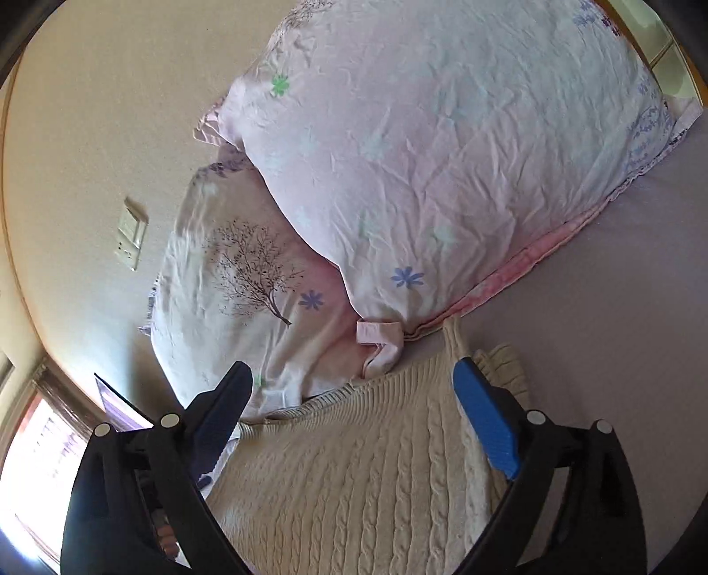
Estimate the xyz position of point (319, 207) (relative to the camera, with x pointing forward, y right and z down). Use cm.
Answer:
(21.5, -2.8, -6.6)

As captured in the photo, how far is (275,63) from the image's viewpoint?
17.9 cm

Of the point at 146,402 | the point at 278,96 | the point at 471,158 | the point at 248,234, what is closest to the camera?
the point at 471,158

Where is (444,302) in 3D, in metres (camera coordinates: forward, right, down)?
(0.230, 0.079, 0.012)

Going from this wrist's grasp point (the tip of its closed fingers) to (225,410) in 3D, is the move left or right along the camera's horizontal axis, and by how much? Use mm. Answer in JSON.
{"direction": "left", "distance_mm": 47}

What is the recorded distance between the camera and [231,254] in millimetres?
290

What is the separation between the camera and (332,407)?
0.286 meters

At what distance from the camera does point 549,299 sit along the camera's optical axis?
16.5 centimetres

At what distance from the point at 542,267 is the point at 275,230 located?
0.271 m

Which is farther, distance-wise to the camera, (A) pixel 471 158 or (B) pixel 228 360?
(B) pixel 228 360

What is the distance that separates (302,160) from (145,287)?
0.604 metres

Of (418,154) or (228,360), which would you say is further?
(228,360)

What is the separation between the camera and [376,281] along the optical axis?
0.229m

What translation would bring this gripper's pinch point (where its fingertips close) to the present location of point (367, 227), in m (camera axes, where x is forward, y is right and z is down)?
(0.074, 0.009, -0.082)

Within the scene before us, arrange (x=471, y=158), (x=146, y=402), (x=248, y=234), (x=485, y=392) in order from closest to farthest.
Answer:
1. (x=485, y=392)
2. (x=471, y=158)
3. (x=248, y=234)
4. (x=146, y=402)

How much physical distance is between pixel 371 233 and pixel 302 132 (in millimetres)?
100

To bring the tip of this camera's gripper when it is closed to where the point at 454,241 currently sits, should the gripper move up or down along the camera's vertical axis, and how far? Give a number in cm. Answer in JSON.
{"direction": "up", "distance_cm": 7.0}

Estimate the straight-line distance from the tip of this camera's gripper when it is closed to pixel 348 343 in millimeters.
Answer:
174

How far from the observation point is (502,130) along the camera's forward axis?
13.3cm

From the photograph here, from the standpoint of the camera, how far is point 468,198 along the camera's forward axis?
165mm

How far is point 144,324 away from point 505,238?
0.866 metres

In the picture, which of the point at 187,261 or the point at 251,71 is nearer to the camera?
the point at 251,71

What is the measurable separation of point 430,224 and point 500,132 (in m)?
0.083

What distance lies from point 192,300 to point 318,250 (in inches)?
8.00

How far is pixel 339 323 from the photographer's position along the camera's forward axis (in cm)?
30.1

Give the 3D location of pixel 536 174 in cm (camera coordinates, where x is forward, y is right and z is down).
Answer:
(14.3, 12.2, -7.6)

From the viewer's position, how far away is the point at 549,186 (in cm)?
14.5
